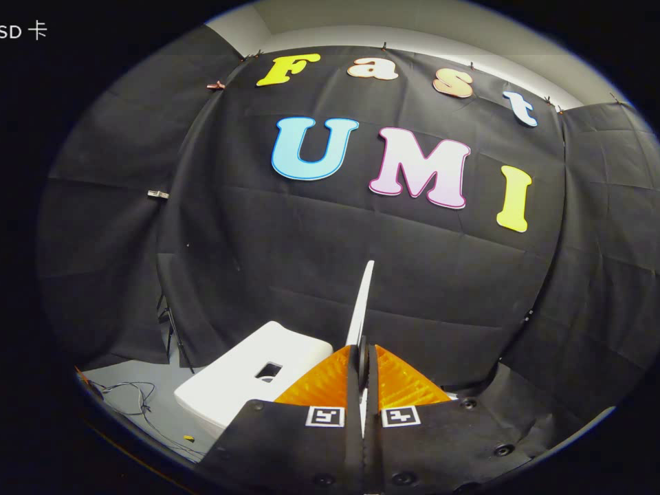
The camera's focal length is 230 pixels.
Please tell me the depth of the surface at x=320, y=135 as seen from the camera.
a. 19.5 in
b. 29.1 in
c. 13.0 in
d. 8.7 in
b.
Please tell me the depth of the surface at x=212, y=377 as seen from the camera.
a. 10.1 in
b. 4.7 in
a.
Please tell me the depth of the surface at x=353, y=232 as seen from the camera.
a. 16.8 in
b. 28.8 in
b.
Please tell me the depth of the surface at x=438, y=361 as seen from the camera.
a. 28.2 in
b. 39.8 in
a.
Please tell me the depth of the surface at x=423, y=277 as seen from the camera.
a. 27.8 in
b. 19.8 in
a.
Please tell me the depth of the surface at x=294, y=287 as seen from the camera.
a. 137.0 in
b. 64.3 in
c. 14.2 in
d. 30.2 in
d.
